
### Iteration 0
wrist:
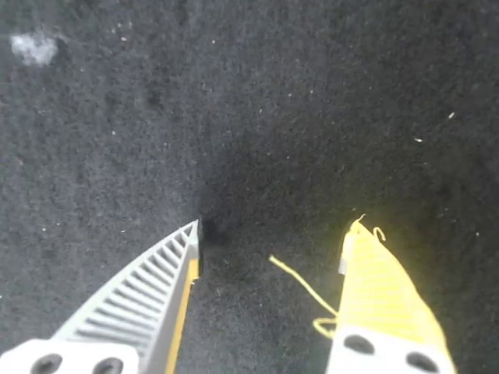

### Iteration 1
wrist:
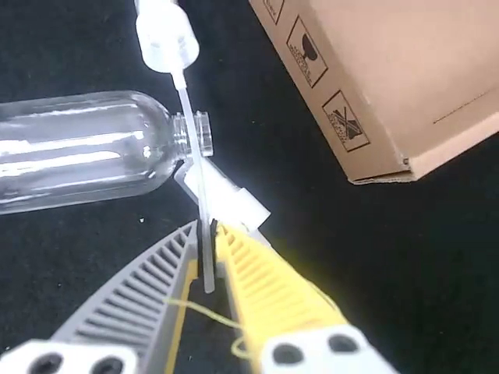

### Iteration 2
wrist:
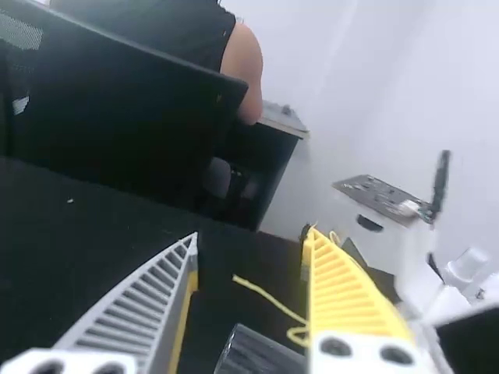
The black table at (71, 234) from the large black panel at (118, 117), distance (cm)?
38.2 centimetres.
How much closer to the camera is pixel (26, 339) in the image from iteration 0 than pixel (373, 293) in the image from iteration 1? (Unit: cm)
2.3 centimetres.
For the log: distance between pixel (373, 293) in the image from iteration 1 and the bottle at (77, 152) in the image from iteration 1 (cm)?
14.2 centimetres.
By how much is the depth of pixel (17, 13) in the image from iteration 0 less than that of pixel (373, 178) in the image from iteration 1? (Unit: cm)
3.4 centimetres.
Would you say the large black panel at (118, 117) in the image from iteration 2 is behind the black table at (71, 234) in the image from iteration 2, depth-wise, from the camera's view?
Yes.
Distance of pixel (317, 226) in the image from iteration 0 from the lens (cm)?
12.6 centimetres.
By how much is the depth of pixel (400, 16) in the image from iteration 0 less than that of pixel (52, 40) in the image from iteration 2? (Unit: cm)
50.3 centimetres.
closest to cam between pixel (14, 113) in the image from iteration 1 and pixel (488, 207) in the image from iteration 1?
Pixel (14, 113) in the image from iteration 1.
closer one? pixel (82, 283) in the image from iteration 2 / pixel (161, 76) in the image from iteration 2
Pixel (82, 283) in the image from iteration 2.
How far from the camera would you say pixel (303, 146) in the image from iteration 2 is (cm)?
165.1 centimetres.
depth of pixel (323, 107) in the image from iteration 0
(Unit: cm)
11.6 centimetres.
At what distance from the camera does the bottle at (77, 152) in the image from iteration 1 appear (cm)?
13.3 centimetres.
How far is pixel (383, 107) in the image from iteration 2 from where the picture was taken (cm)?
140.8 centimetres.
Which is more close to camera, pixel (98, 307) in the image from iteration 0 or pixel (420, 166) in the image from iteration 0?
Pixel (98, 307) in the image from iteration 0.
